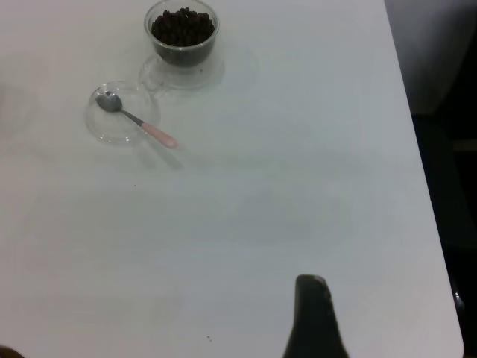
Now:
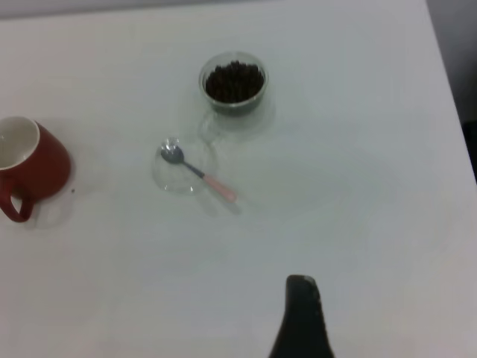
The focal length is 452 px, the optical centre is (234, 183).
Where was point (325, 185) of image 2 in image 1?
[271, 145]
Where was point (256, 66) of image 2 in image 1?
[207, 15]
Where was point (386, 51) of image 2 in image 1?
[339, 22]
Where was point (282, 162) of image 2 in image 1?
[228, 119]
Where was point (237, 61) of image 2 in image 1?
[187, 8]
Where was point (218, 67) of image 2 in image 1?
[166, 12]
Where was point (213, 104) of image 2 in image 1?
[158, 47]
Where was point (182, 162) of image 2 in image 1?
[119, 110]
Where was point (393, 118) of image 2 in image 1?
[343, 86]
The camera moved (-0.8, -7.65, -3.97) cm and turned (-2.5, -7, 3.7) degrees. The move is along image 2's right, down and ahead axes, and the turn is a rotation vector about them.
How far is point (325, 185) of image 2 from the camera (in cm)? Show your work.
In image 1: (271, 145)
Lens distortion: small
Corrected for the turn = (271, 145) rotated by (2.5, 7, -3.7) degrees = (324, 120)
Shift in y = 120 - 185 = -65 px
Pixels from centre = 120 - 183 = -63 px
Depth = (focal length * move down - pixels from centre * move ahead) / shift = (452 * (-7.65) - (-63) * (-3.97)) / (-65) = (-3457.8 - 250.11) / (-65) = -3707.91 / (-65) = 57.0 cm
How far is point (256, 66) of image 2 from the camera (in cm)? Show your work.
In image 1: (207, 15)
Lens distortion: small
Corrected for the turn = (207, 15) rotated by (2.5, 7, -3.7) degrees = (251, -7)
Shift in y = -7 - 66 = -73 px
Pixels from centre = -7 - 183 = -190 px
Depth = (focal length * move down - pixels from centre * move ahead) / shift = (452 * (-7.65) - (-190) * (-3.97)) / (-73) = (-3457.8 - 754.3) / (-73) = -4212.1 / (-73) = 57.7 cm
